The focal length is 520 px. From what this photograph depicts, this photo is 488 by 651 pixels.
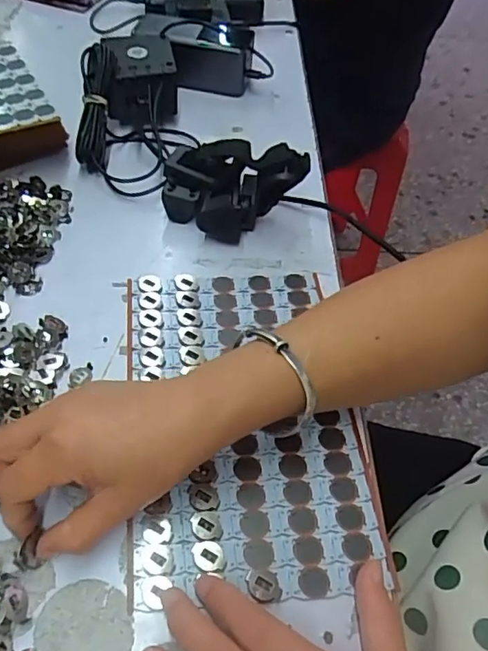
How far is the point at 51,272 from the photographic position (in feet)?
1.40

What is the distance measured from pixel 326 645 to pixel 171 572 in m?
0.09

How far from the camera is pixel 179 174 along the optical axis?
1.510 feet

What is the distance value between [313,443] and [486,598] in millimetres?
130

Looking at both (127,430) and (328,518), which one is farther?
(328,518)

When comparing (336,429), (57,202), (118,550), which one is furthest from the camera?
(57,202)

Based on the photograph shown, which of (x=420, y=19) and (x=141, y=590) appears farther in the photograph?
(x=420, y=19)

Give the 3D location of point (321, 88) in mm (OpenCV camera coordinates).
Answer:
(135, -422, 1001)

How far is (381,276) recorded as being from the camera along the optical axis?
0.34 metres

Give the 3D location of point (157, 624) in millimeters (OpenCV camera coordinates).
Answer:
(-48, 166, 269)

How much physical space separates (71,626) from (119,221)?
0.34 meters

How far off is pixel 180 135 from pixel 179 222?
0.13 meters

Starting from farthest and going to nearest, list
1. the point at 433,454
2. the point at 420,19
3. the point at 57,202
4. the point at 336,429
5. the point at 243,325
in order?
the point at 420,19 > the point at 433,454 > the point at 57,202 > the point at 243,325 > the point at 336,429

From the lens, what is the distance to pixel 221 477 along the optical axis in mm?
326

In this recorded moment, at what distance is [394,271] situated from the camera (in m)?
0.34

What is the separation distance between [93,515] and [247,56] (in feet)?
1.69

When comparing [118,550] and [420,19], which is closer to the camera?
[118,550]

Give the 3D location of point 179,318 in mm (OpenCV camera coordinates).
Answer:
(-51, -4, 402)

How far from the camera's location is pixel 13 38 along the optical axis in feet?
2.28

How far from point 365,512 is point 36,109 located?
42.9 centimetres

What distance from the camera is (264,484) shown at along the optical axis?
328 millimetres

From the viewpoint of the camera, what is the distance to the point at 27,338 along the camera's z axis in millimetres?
373

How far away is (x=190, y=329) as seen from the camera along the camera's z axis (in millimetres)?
396
